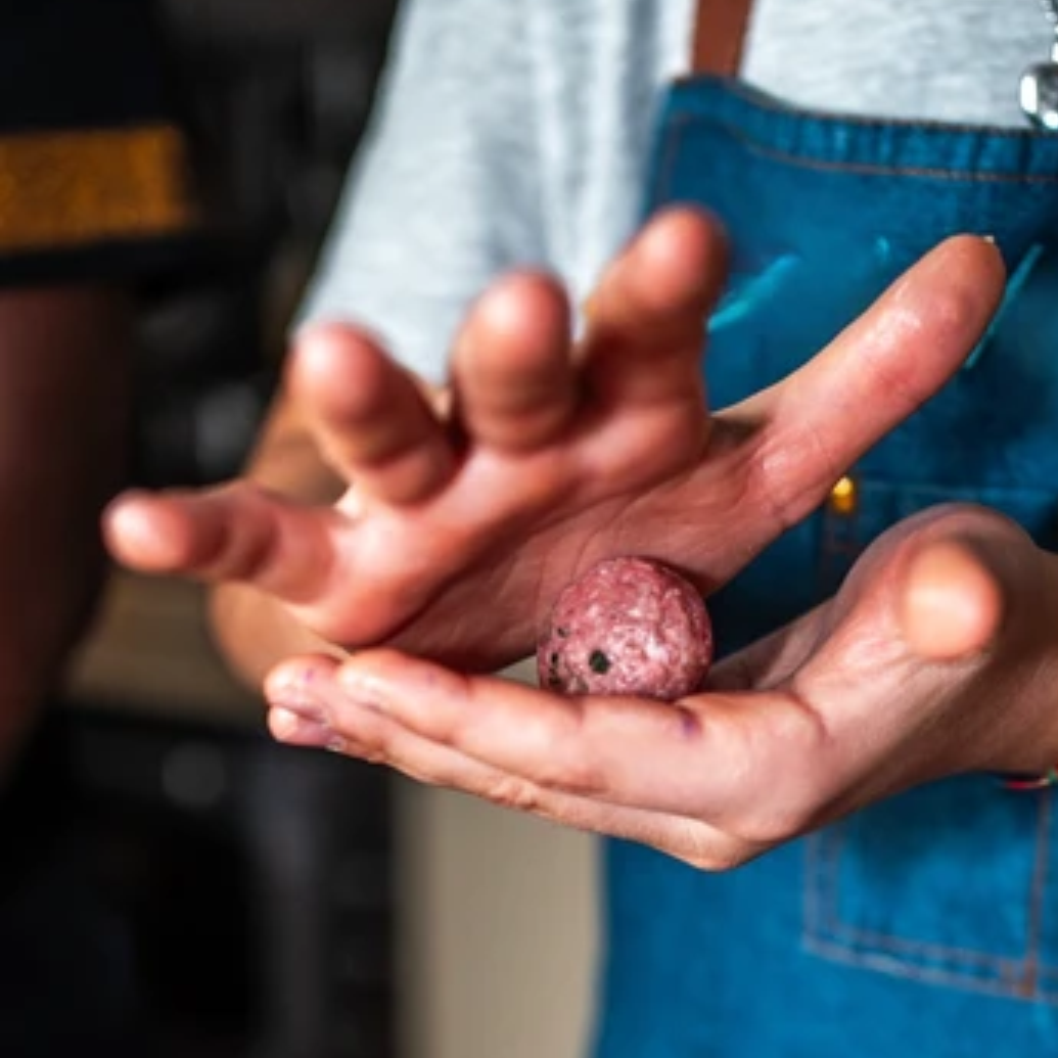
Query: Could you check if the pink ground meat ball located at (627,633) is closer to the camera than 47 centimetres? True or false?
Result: false
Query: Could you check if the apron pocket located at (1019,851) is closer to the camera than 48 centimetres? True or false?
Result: false
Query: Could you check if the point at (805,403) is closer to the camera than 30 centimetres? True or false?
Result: false
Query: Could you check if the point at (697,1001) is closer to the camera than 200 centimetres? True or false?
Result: true
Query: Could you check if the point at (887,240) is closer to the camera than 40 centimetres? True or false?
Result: false
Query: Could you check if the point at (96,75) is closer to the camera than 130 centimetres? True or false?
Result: true
